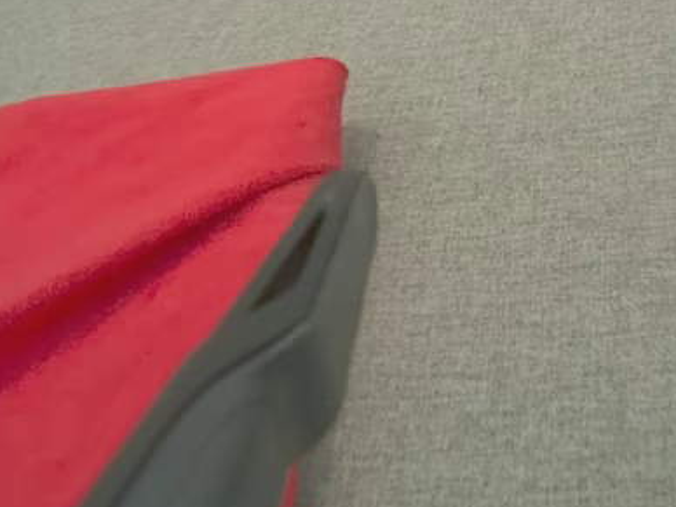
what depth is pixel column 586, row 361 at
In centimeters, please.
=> 18 cm
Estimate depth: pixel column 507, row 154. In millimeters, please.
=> 228 mm
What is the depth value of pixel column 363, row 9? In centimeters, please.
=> 31 cm
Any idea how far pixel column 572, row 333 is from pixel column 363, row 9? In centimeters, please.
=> 16 cm
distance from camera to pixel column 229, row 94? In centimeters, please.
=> 23 cm
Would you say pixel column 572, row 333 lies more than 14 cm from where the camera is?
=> Yes
